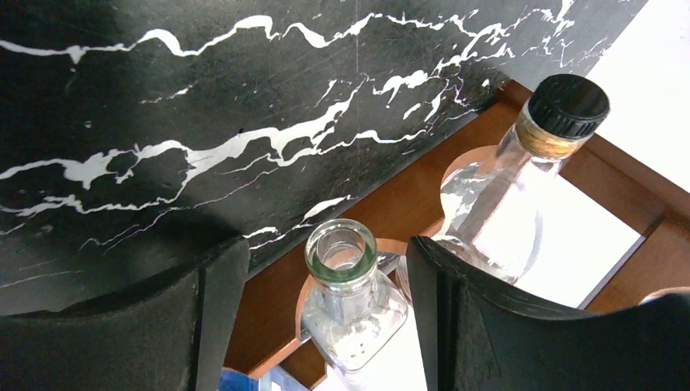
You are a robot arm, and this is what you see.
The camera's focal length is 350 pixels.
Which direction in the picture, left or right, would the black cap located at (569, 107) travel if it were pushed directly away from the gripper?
Right
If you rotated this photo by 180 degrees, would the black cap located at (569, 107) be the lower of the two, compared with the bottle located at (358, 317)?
Yes
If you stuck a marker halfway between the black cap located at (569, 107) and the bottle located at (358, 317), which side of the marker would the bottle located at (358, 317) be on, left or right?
Left
